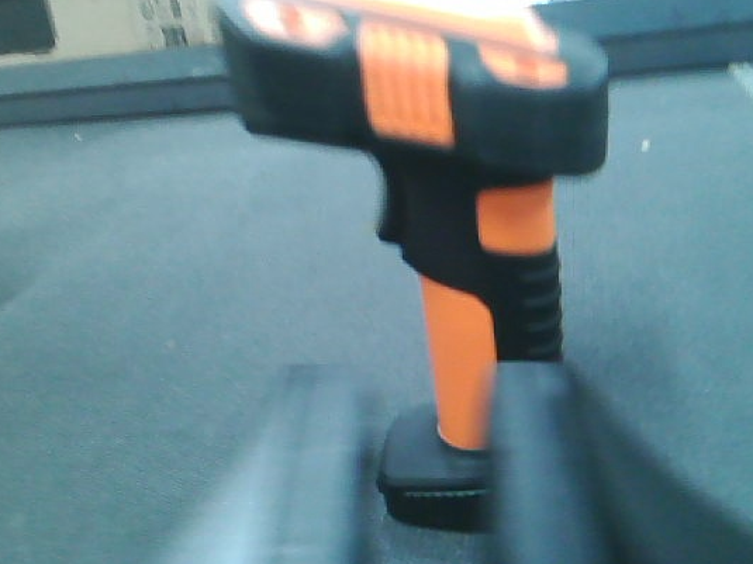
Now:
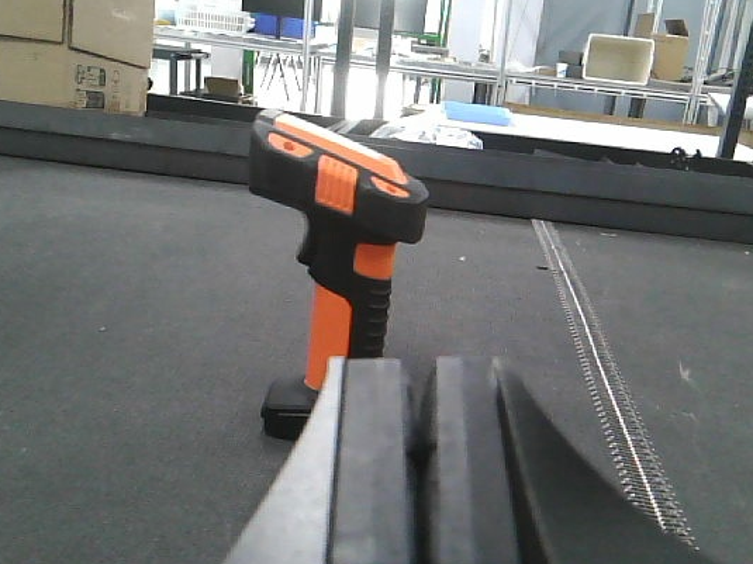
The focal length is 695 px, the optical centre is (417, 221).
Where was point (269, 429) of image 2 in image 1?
[395, 512]
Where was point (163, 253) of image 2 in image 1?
[254, 212]
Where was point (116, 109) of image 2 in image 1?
[200, 40]
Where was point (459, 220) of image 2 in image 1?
[627, 89]
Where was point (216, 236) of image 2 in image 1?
[317, 176]
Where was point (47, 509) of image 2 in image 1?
out of view
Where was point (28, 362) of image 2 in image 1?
[72, 416]
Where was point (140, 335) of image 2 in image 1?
[217, 347]
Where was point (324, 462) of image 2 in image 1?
out of view
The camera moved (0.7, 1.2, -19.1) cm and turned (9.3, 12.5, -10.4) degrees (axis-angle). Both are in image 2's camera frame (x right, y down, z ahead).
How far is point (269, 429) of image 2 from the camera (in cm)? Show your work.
Match in image 1: (395, 512)
Lens distortion: small
Without the rotation = (395, 512) rotated by (-9.3, -12.5, 10.4) degrees = (160, 646)
Shift in y = 646 − 429 = 217 px
Pixels from centre = 646 − 221 = 425 px
Depth = (focal length × move down − pixels from centre × move ahead) / shift = (695 × 1.2 − 425 × (-19.1)) / 217 = (834 − (-8117.5)) / 217 = 8951.5 / 217 = 41.3 cm
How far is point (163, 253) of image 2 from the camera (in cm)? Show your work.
Match in image 1: (254, 212)
Lens distortion: small
Without the rotation = (254, 212) rotated by (-9.3, -12.5, 10.4) degrees = (75, 283)
Shift in x = 75 − 163 = -88 px
Pixels from centre = 75 − 417 = -342 px
Depth = (focal length × move right − pixels from centre × move ahead) / shift = (695 × 0.7 − (-342) × (-19.1)) / (-88) = (486.5 − 6532.2) / (-88) = -6045.7 / (-88) = 68.7 cm
